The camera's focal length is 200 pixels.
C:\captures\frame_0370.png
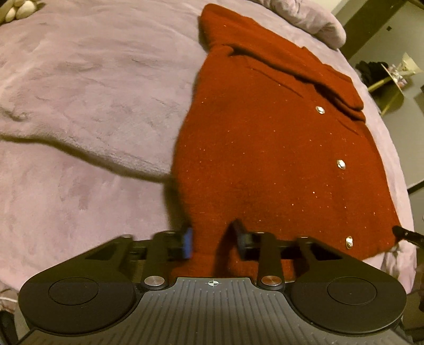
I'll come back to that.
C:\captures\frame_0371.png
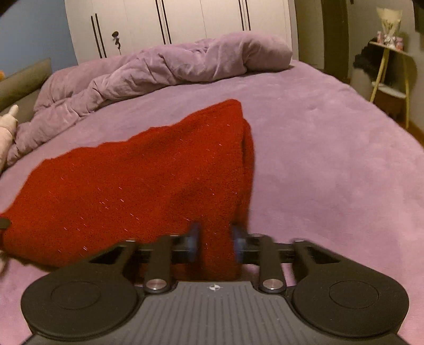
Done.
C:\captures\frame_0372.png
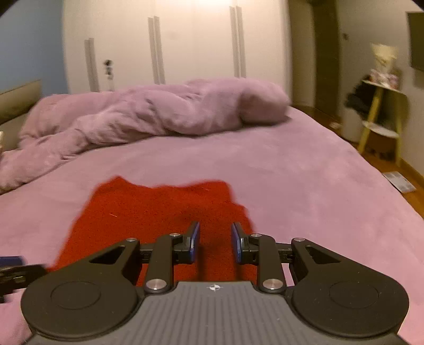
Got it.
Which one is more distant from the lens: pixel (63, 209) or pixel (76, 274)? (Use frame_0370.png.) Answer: pixel (63, 209)
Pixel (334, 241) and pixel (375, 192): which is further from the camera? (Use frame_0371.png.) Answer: pixel (375, 192)
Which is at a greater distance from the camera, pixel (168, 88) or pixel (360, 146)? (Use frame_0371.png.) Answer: pixel (168, 88)
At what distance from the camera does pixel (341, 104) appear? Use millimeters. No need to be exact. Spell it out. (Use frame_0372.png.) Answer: two thousand two hundred ninety-six millimetres
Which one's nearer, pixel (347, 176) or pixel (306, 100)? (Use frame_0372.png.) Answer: pixel (347, 176)
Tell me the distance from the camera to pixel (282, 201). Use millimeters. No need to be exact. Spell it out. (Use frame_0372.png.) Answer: three hundred twenty-five millimetres
